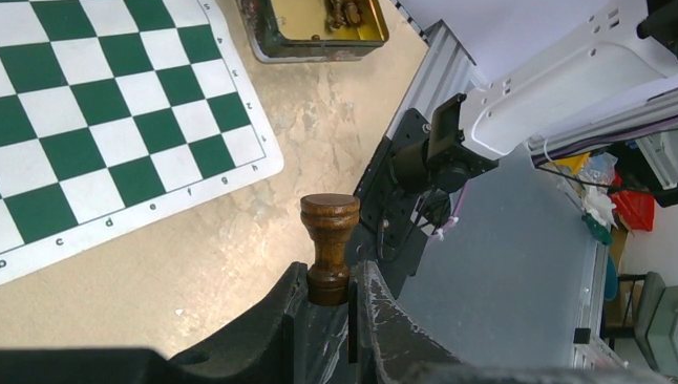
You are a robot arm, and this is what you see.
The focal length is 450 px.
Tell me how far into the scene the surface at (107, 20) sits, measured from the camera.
16 inches
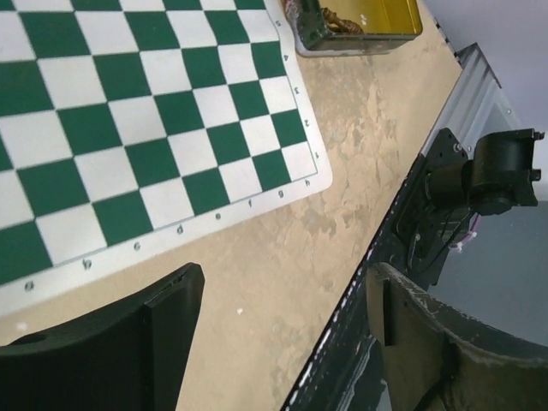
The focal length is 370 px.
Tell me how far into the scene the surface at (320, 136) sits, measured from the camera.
17 inches
